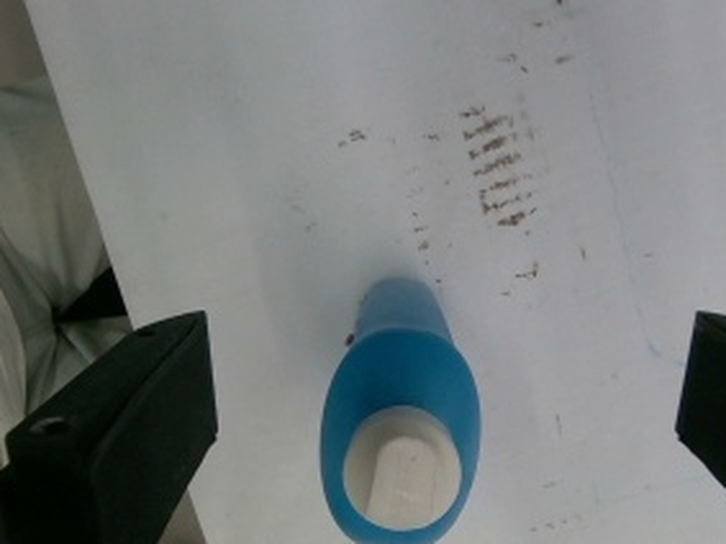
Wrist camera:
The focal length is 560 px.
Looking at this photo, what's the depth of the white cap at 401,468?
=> 14.4 cm.
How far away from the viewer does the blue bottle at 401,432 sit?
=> 14.4 cm.
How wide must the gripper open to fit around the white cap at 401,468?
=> 3.1 cm.
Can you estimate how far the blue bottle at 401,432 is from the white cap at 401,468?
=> 0.9 cm.
